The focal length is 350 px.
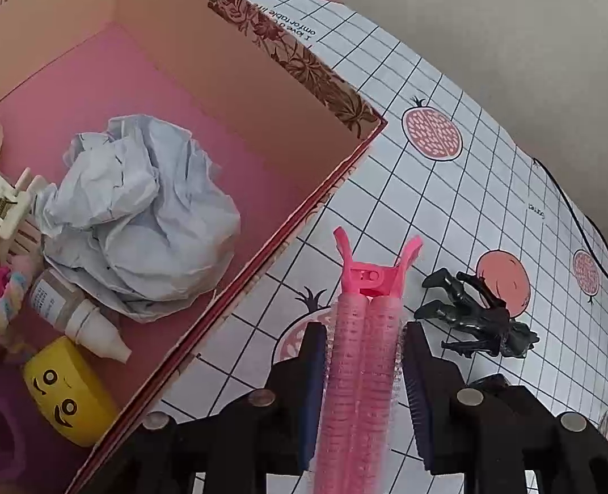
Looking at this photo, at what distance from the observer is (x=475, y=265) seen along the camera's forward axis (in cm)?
25.3

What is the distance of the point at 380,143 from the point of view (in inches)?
10.22

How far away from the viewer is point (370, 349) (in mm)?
110

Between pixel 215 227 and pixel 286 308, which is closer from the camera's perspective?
pixel 215 227

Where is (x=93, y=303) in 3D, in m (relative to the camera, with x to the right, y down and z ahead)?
(-0.096, 0.025, 0.135)

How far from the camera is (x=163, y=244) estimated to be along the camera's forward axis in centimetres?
13.9

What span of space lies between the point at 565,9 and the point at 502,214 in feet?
0.834

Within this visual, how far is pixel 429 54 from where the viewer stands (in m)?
0.369

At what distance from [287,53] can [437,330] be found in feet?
0.635

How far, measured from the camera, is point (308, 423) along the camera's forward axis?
2.97 inches

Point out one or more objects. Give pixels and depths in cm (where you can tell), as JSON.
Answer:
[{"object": "pink hair-roller clip", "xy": [358, 387], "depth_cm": 10.6}, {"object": "dropper bottle", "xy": [77, 316], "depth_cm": 12.2}, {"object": "yellow face toy", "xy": [70, 389]}, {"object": "open cardboard box", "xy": [271, 41], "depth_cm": 14.4}]

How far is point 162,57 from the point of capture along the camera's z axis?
0.647 ft

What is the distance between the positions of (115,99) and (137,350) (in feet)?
0.517

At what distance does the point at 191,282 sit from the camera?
0.469 ft

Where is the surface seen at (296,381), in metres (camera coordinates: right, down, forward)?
(-0.003, 0.035, 0.087)

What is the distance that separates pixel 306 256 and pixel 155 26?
183 mm

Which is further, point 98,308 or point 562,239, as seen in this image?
point 562,239

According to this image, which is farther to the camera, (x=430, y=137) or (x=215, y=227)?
(x=430, y=137)
